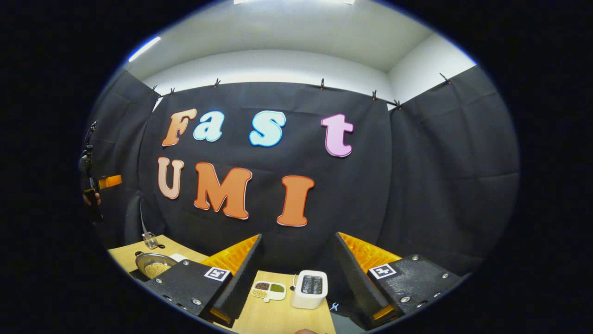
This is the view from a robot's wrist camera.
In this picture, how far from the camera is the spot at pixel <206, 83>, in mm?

993 mm.

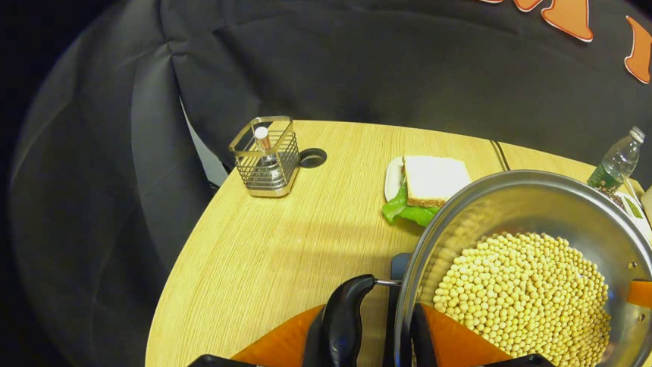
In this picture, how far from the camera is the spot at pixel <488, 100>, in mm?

396 mm.

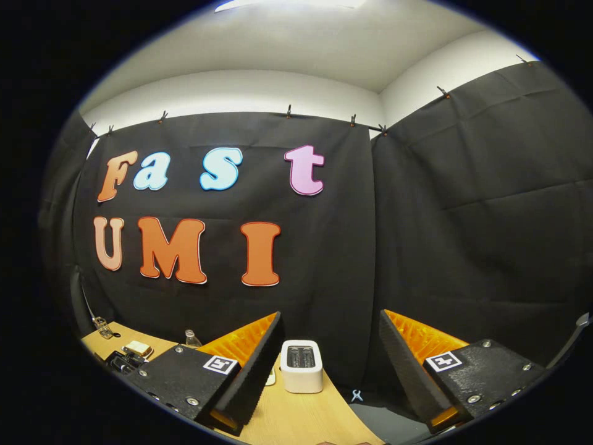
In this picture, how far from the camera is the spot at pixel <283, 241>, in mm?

775 mm.

